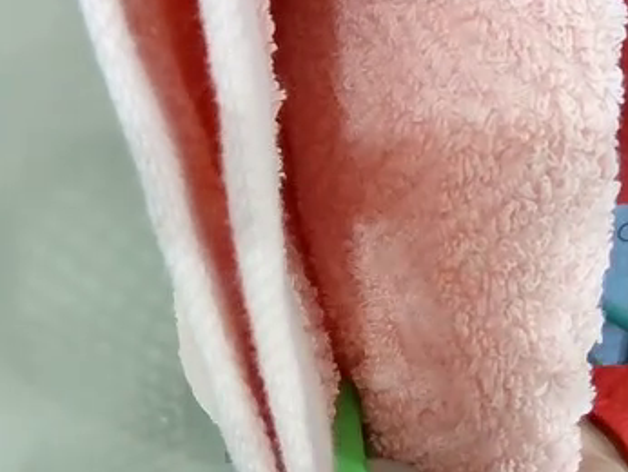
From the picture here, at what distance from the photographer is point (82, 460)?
1.750ft

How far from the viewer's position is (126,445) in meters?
0.541

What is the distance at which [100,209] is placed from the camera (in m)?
0.483

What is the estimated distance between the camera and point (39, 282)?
483 millimetres

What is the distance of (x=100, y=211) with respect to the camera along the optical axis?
1.586ft

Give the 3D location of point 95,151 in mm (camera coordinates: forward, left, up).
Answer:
(471, 163, 64)

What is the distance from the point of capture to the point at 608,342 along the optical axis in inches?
74.21

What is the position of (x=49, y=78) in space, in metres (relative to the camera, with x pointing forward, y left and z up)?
(0.447, 0.193, 0.117)

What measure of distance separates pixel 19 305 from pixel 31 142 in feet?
0.430

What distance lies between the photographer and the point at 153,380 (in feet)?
1.747

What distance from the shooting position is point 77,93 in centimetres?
45.6

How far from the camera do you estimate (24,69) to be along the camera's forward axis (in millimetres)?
439

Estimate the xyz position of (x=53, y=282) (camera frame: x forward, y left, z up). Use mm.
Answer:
(487, 204, -36)
